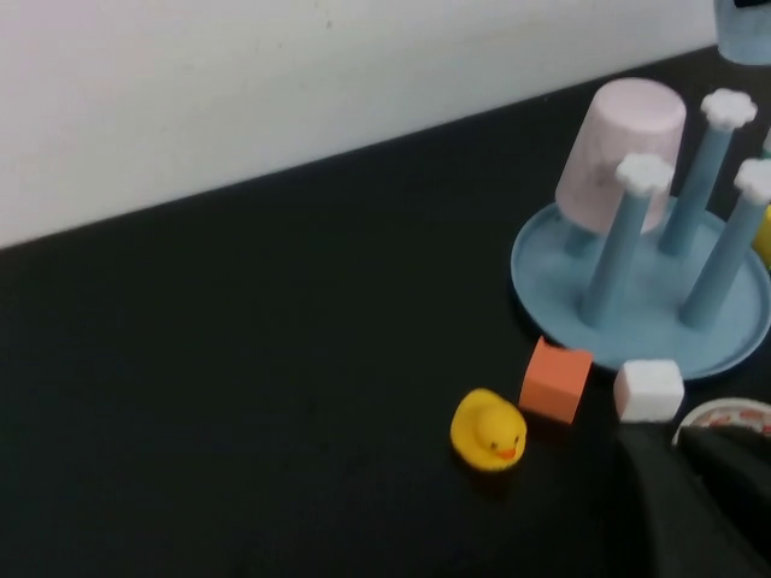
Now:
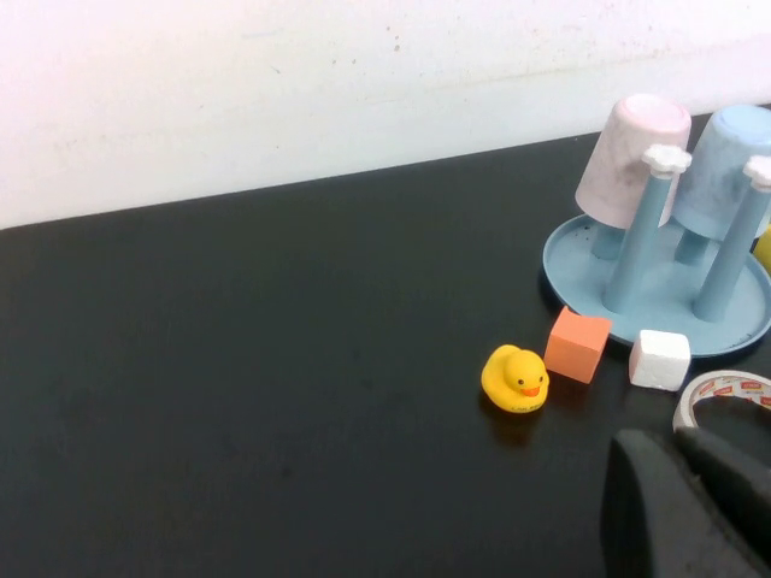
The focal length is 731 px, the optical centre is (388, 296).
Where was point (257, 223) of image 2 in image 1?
[187, 244]
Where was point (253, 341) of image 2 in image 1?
[188, 406]
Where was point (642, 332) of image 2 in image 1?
[627, 365]
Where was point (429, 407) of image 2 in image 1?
[393, 476]
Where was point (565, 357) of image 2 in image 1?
[543, 398]
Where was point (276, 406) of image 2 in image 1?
[218, 493]
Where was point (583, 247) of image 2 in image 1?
[555, 245]
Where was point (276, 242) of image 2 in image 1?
[210, 268]
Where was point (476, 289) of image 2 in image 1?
[440, 310]
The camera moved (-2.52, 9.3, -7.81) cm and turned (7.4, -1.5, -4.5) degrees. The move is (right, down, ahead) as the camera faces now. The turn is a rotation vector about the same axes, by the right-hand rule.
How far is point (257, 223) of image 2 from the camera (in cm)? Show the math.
Match in image 1: (187, 244)
Lens distortion: small
Without the rotation = (187, 244) rotated by (-7.4, 1.5, 4.5) degrees = (209, 324)
Disparity in y = 324 − 223 = 101 px
Pixels from centre = 324 − 296 = 28 px
Depth = (focal length × move down − pixels from centre × move ahead) / disparity = (731 × 9.3 − 28 × (-7.81)) / 101 = (6798.3 − (-218.68)) / 101 = 7016.98 / 101 = 69.5 cm
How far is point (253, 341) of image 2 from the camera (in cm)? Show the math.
Match in image 1: (188, 406)
Lens distortion: small
Without the rotation = (188, 406) rotated by (-7.4, 1.5, 4.5) degrees = (191, 488)
Disparity in y = 488 − 341 = 147 px
Pixels from centre = 488 − 296 = 192 px
Depth = (focal length × move down − pixels from centre × move ahead) / disparity = (731 × 9.3 − 192 × (-7.81)) / 147 = (6798.3 − (-1499.52)) / 147 = 8297.82 / 147 = 56.4 cm
